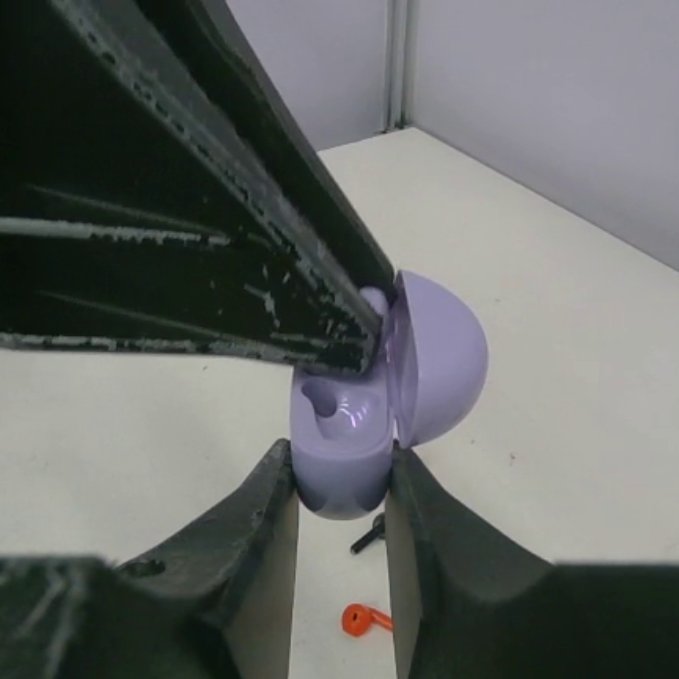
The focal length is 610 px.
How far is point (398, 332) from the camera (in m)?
0.13
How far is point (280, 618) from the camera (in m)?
0.10
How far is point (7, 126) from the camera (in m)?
0.10
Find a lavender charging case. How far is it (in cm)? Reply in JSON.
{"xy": [422, 385], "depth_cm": 10.9}
